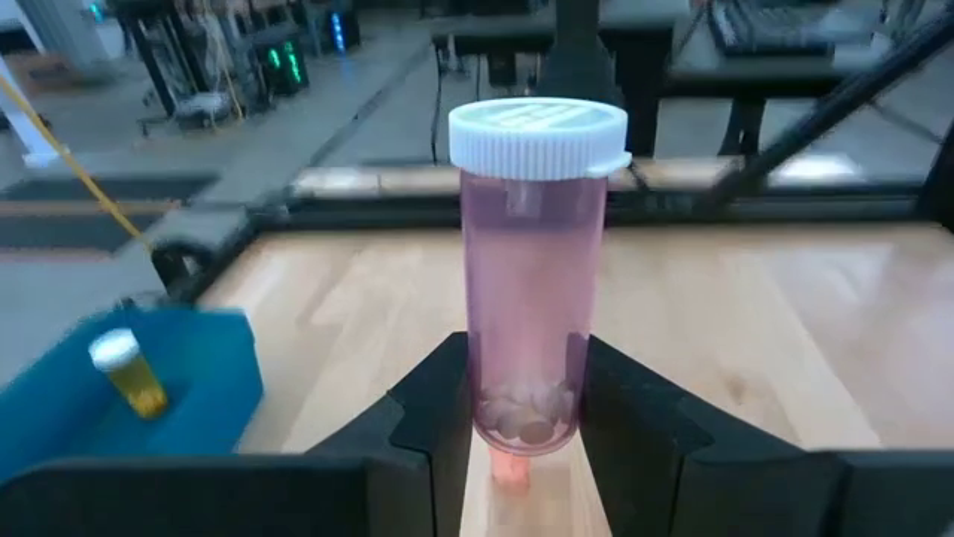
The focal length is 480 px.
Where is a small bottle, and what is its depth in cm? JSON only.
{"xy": [121, 363], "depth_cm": 31.6}
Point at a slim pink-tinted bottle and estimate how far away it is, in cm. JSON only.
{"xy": [538, 154], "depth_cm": 6.3}
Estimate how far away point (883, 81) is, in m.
0.409
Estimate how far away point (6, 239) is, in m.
2.485
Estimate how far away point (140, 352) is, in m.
0.328
